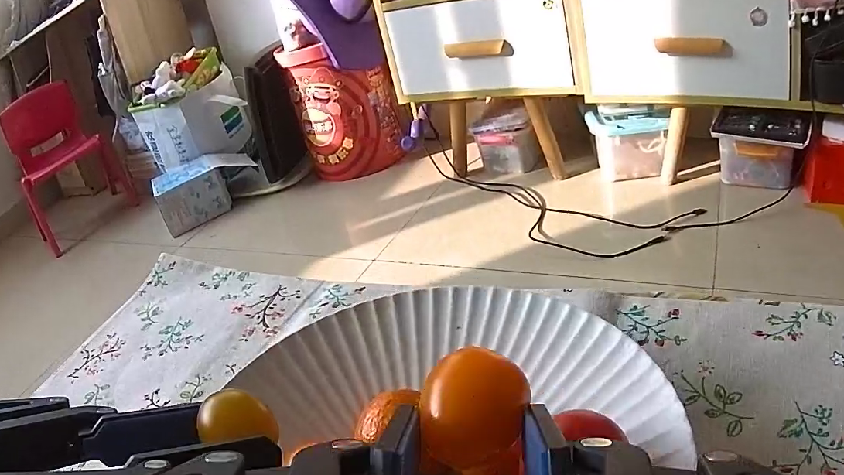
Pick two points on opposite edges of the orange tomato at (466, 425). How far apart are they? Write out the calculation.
True size ≈ 3.0 cm
Opposite edges: (454, 468), (489, 350)
Size in the image = √((489 − 454)² + (468 − 350)²) = 123 px
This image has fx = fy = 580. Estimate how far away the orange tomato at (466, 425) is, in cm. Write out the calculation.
Distance from the camera = focal length × true size / size in the image = 580 × 3.0 / 123 = 14.1 cm
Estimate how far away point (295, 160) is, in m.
1.404
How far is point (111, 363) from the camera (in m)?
0.356
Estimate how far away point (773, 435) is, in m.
0.217
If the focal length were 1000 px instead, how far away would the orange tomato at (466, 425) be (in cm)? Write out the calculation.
Distance from the camera = focal length × true size / size in the image = 1000 × 3.0 / 123 = 24.4 cm
